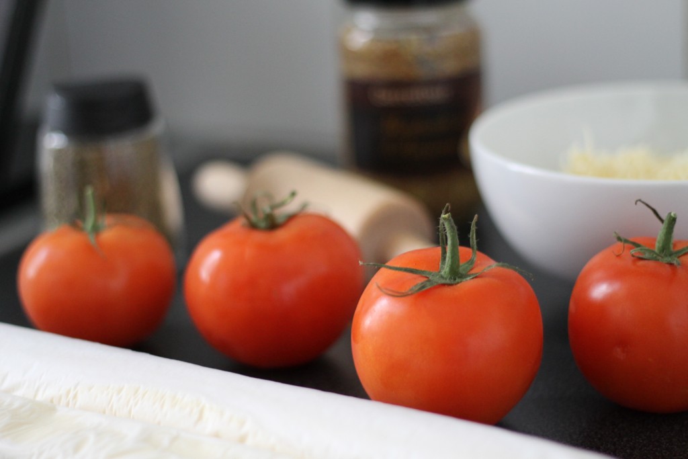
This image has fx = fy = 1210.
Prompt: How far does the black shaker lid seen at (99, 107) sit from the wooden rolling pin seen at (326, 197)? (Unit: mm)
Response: The distance is about 131 mm.

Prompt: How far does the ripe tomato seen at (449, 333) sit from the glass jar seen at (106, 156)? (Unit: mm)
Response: The distance is about 247 mm.

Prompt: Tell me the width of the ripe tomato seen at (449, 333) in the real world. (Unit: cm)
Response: Around 7.0 cm across.

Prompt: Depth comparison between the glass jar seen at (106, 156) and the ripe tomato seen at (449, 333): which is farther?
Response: Farther: the glass jar

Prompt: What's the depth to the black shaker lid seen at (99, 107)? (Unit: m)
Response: It's 0.600 m away.

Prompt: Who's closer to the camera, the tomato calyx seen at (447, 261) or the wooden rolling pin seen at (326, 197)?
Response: That would be the tomato calyx.

